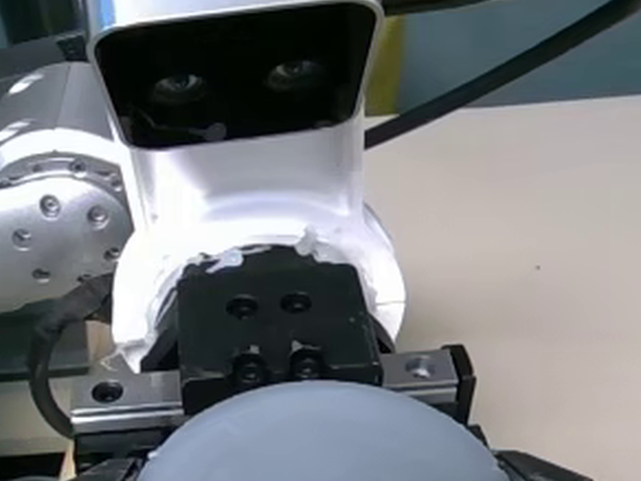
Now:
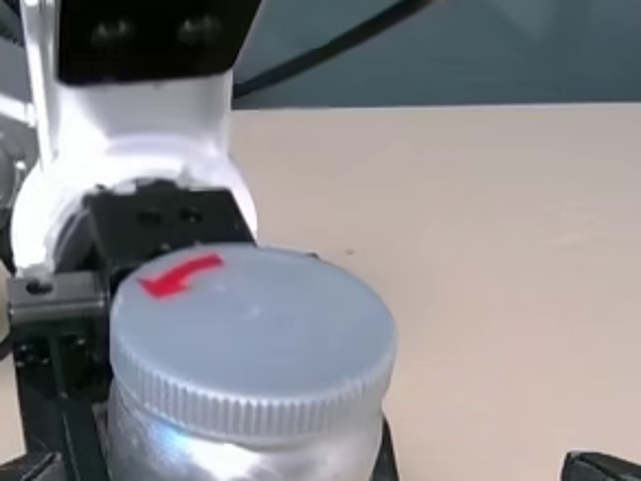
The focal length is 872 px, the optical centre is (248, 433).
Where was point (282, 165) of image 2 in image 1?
[462, 171]
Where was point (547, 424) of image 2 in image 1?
out of view
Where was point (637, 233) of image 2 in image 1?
out of view
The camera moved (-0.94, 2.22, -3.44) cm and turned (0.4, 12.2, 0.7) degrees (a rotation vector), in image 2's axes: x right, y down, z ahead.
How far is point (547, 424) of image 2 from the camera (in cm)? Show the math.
In image 1: out of view, so can't triangulate
Estimated depth ≈ 41.0 cm
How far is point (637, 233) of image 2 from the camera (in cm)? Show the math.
In image 1: out of view, so can't triangulate
Estimated depth ≈ 55.8 cm
